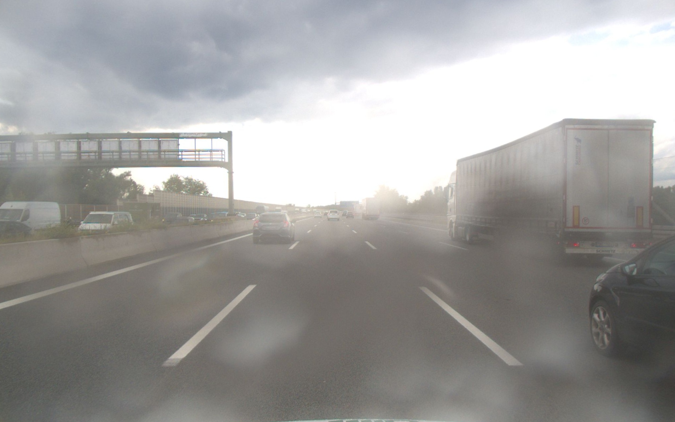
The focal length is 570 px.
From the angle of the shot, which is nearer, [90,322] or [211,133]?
[90,322]

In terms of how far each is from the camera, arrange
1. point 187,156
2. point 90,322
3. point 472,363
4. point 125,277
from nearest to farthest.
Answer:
point 472,363, point 90,322, point 125,277, point 187,156

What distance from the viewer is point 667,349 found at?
199 inches

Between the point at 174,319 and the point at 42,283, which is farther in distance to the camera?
the point at 42,283

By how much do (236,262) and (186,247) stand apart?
7.84 metres

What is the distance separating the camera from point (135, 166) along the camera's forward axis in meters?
50.8

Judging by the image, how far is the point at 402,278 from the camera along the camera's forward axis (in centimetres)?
1297

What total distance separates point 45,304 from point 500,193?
56.6 feet

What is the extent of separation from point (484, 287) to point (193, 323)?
20.5 ft

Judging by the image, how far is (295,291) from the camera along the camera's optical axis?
35.7ft

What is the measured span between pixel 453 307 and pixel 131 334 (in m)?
4.85

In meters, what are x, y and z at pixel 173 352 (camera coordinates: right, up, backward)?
(-1.79, -1.47, -6.24)

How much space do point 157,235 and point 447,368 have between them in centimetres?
1785

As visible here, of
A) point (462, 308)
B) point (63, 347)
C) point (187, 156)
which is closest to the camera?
point (63, 347)

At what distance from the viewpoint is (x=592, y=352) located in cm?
628

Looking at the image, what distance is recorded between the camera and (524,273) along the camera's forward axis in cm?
1426

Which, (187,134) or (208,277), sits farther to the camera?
(187,134)

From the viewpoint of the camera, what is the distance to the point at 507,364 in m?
5.83

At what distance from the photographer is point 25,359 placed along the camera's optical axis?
595cm

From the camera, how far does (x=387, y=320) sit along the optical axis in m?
8.04

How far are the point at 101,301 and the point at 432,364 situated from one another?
645 centimetres

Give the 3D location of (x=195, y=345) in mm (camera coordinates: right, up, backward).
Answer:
(-1626, -1461, -6550)

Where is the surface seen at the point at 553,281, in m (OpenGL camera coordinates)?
(4.80, -1.48, -12.61)
